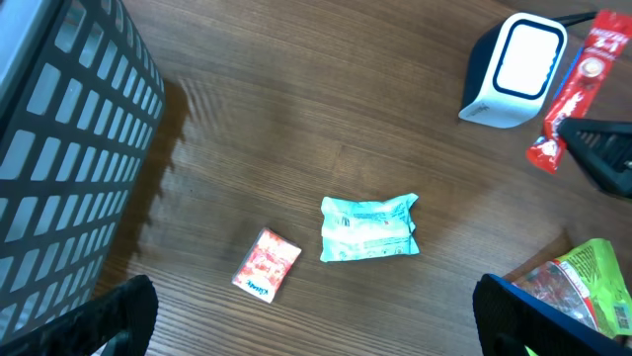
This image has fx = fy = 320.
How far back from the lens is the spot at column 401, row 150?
Around 43.7 cm
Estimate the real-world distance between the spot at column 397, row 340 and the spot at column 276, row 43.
Around 42.4 cm
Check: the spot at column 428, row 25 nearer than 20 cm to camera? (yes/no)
No
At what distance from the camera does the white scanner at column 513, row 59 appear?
Around 38.4 cm
